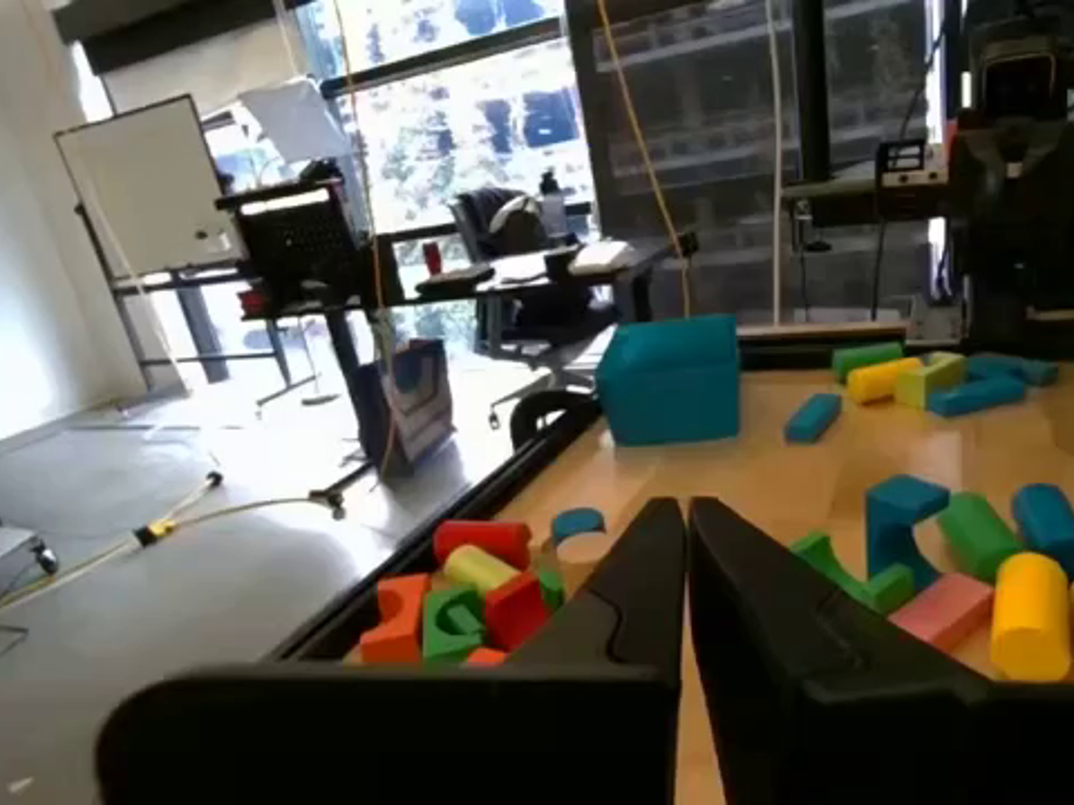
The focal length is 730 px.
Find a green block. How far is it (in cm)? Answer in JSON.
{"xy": [978, 535], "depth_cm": 37.3}
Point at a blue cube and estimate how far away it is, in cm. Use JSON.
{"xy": [670, 392], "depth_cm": 60.7}
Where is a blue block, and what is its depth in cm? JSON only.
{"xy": [1052, 533], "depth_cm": 36.5}
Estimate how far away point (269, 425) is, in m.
3.955
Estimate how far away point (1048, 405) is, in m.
0.567
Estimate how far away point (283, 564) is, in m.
2.471
